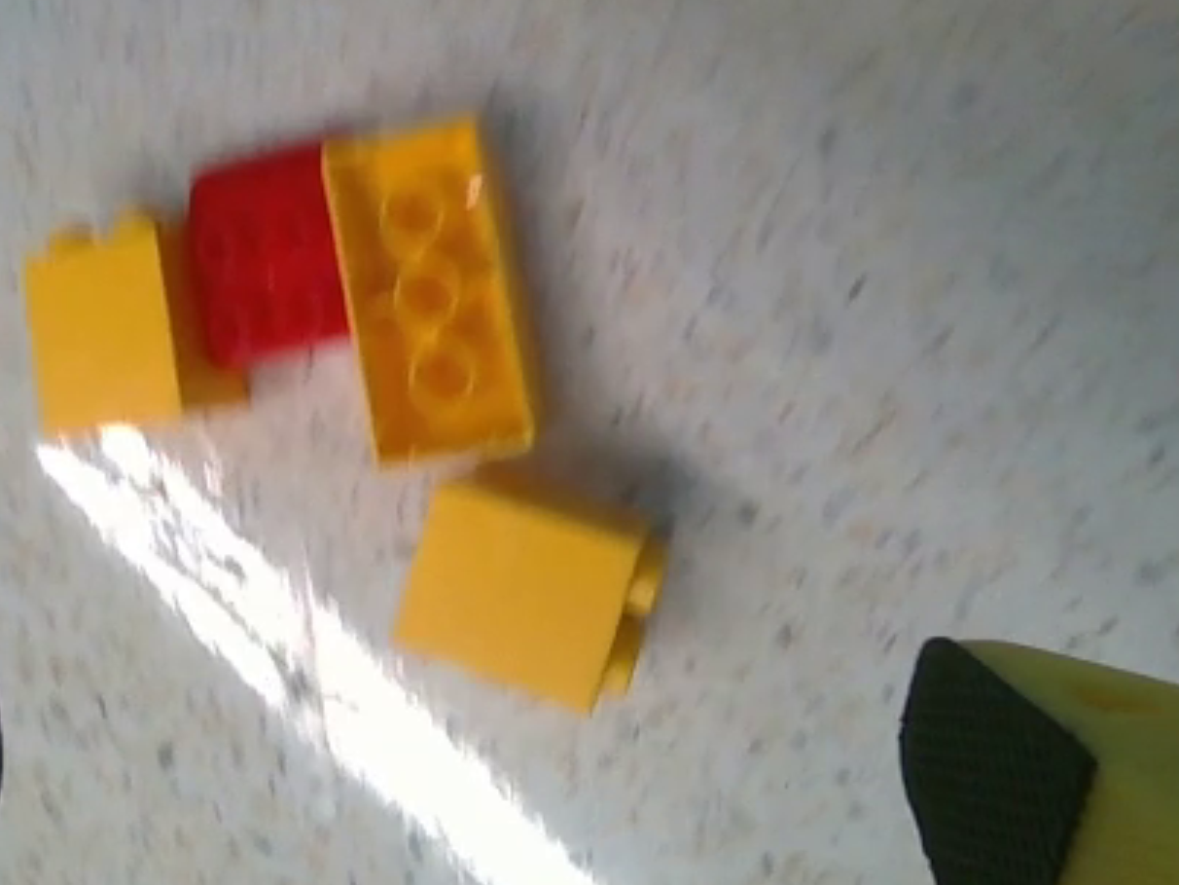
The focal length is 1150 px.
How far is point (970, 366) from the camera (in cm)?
21.4
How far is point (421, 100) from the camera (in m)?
0.24
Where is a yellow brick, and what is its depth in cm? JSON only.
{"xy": [535, 582], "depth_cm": 20.1}
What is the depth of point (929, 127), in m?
0.22
